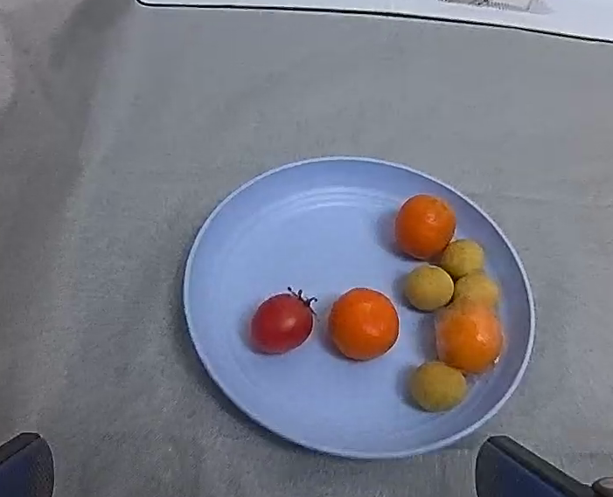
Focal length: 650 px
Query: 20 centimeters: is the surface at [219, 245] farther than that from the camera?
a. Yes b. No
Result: a
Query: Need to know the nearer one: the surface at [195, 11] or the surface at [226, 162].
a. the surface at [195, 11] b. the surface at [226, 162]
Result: b
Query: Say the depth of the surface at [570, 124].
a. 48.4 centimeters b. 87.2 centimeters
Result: a
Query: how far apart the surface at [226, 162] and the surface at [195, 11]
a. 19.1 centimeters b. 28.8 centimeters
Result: a
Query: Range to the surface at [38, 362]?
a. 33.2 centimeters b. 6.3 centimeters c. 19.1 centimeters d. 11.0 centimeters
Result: a
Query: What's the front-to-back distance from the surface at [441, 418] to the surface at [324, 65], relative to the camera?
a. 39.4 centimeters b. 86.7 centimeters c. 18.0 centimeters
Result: c
